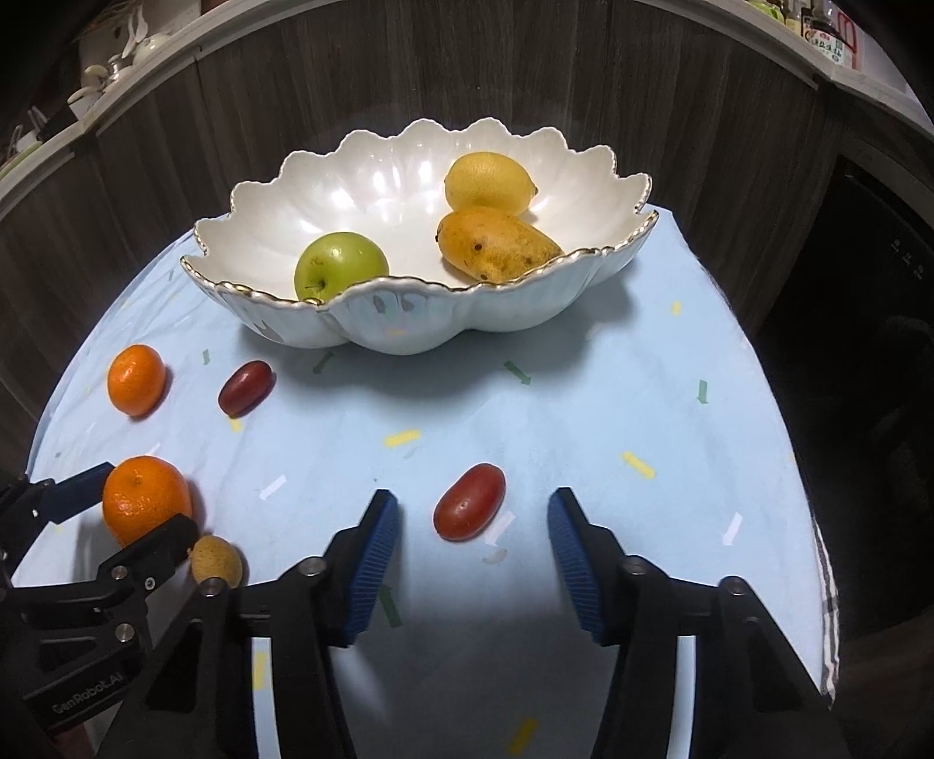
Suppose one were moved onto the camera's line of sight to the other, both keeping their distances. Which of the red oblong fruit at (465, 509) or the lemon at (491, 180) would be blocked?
the lemon
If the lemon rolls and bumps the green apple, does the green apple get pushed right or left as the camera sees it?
left
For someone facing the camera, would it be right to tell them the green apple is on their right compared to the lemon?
yes
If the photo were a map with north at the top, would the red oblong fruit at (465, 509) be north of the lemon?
no
